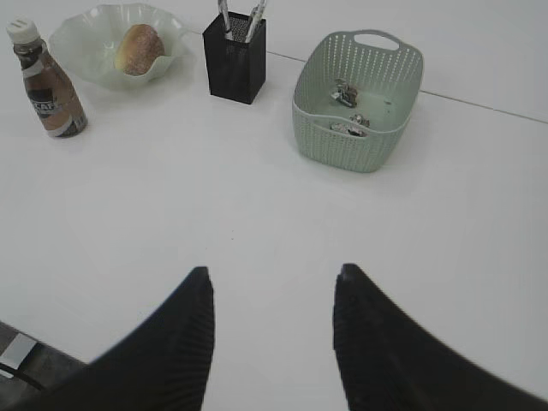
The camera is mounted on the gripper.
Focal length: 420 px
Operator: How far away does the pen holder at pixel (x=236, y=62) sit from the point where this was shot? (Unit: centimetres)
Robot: 61.2cm or so.
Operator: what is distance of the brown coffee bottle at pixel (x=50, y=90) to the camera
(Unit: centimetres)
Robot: Maybe 54.9cm.
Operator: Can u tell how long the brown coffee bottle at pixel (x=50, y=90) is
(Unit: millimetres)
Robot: Probably 163mm.
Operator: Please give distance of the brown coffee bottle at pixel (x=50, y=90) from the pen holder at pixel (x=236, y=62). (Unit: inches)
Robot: About 9.9in apart.
